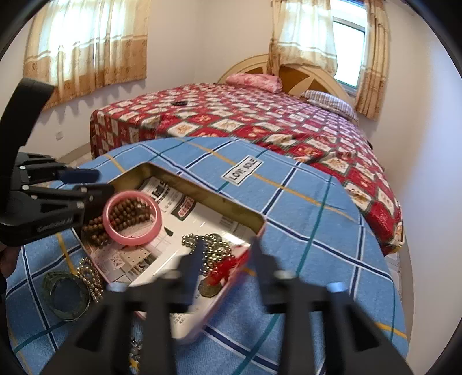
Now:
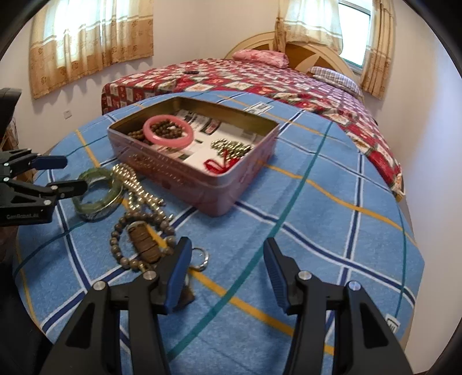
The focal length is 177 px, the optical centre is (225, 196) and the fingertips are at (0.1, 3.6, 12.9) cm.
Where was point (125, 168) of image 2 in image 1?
[90, 267]
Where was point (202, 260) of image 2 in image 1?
out of view
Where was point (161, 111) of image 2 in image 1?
[130, 177]
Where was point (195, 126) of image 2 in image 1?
[167, 204]
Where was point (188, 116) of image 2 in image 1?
[160, 188]
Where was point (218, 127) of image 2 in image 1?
[193, 209]
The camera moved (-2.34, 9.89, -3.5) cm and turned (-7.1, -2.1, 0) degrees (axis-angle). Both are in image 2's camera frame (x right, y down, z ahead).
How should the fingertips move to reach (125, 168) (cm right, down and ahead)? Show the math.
In image 1: (90, 267)
Lens distortion: too large to triangulate
Depth ≈ 19.9 cm
Right of the camera ≈ -12.8 cm
Down from the camera ≈ -3.6 cm
Offset = (right, down, depth) − fingertips = (-12.8, -3.6, 19.9) − (0.1, 3.6, 12.9) = (-12.9, -7.2, 7.0) cm
Between the fingers? no
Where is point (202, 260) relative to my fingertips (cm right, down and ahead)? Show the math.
In image 1: out of view, so can't triangulate
Depth ≈ 13.4 cm
Right of the camera ≈ -1.9 cm
Down from the camera ≈ 5.1 cm
Offset = (right, down, depth) − fingertips = (-1.9, 5.1, 13.4) − (0.1, 3.6, 12.9) = (-2.0, 1.5, 0.5) cm
Between the fingers? maybe
